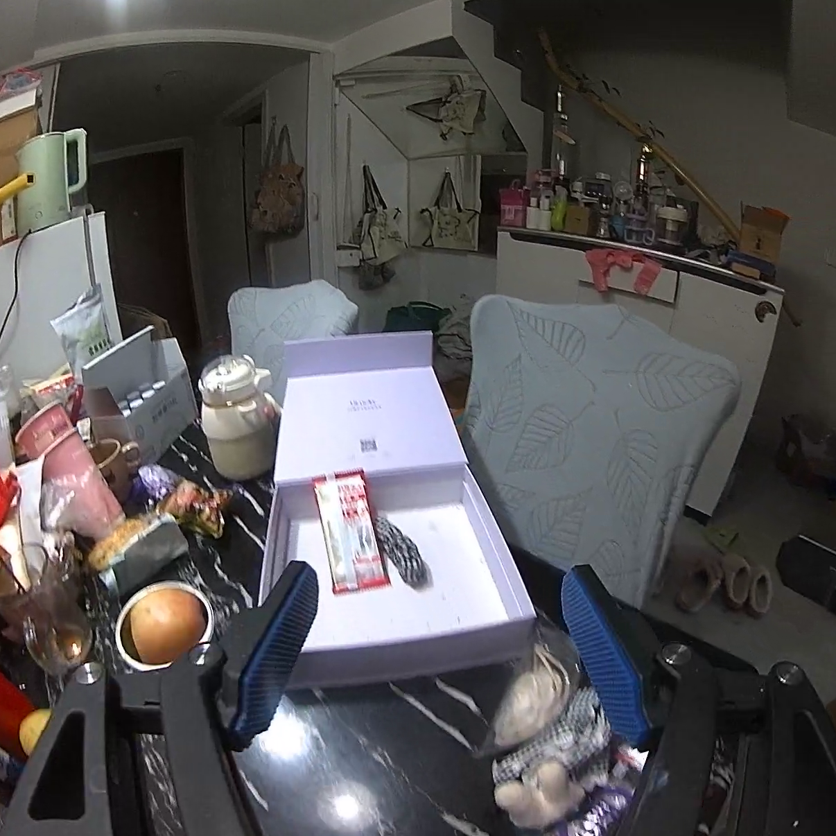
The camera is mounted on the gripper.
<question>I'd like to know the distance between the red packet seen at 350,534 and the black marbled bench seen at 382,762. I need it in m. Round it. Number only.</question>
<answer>0.23</answer>
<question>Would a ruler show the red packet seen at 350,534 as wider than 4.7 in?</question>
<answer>no</answer>
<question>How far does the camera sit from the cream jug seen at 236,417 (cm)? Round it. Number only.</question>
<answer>49</answer>
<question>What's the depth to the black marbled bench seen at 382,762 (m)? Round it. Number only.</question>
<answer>0.26</answer>
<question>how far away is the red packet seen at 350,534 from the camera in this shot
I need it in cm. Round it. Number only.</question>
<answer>43</answer>
